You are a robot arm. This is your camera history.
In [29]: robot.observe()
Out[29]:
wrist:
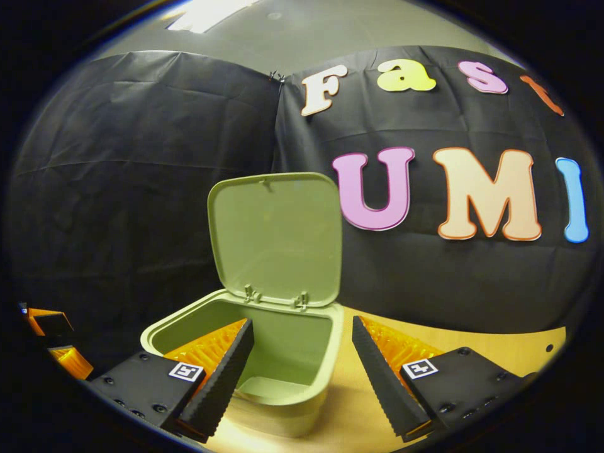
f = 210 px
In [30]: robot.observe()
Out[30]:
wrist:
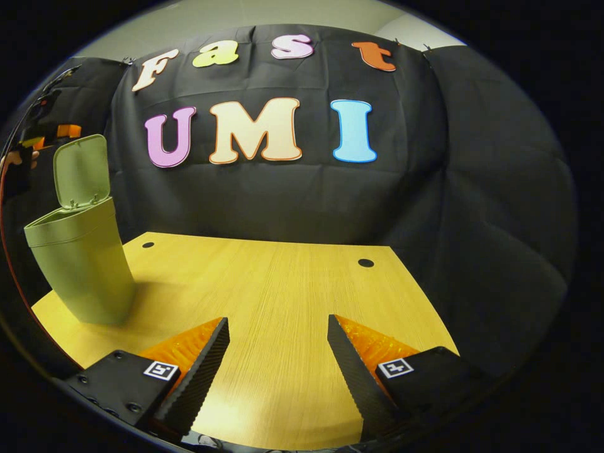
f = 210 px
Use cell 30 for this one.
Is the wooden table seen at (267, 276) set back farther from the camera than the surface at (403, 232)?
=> No.
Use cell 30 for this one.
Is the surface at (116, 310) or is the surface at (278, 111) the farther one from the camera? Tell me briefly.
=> The surface at (278, 111) sits farther back.
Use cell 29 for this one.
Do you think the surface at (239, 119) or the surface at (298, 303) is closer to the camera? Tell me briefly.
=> The surface at (298, 303) is the nearer one.
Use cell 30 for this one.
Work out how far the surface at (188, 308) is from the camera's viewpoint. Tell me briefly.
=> Depth: 0.344 m.
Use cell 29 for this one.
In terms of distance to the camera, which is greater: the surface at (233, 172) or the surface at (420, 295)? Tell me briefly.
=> The surface at (233, 172) lies farther out.
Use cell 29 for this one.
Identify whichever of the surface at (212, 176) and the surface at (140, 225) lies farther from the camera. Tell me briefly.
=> I'd go with the surface at (212, 176).
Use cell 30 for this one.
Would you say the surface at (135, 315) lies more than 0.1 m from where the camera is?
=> Yes.
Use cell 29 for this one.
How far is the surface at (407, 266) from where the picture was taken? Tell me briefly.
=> Roughly 0.545 m from the viewpoint.
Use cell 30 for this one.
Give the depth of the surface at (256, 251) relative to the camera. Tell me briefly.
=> About 0.637 m from the camera.
